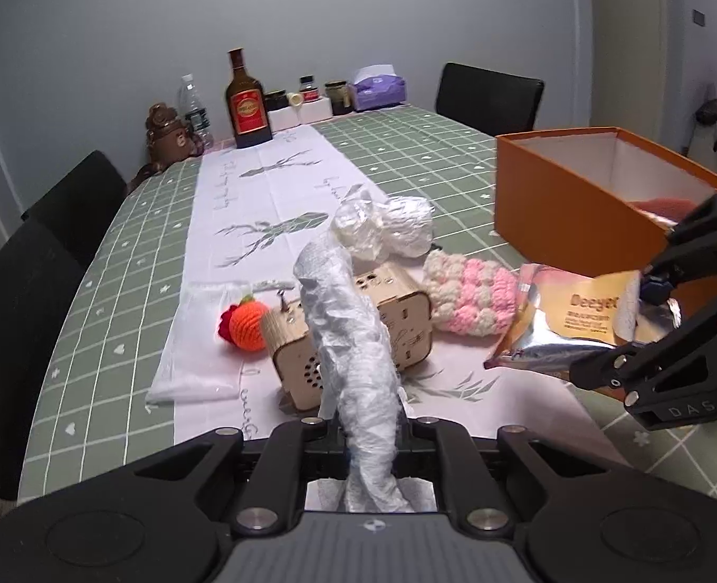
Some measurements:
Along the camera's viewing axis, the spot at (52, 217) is 51.6 cm out.
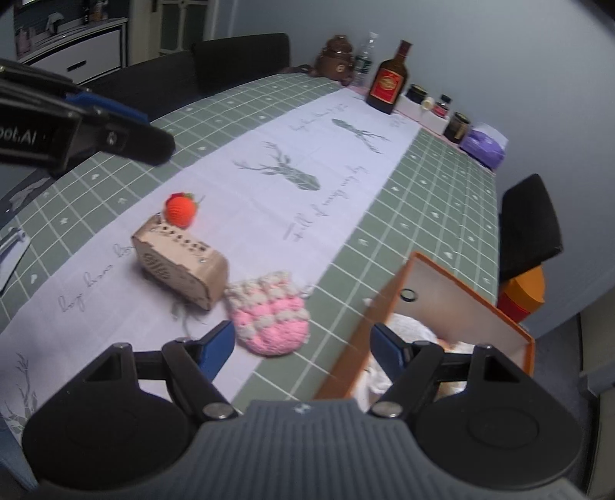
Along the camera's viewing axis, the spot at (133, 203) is 39.1 cm out.
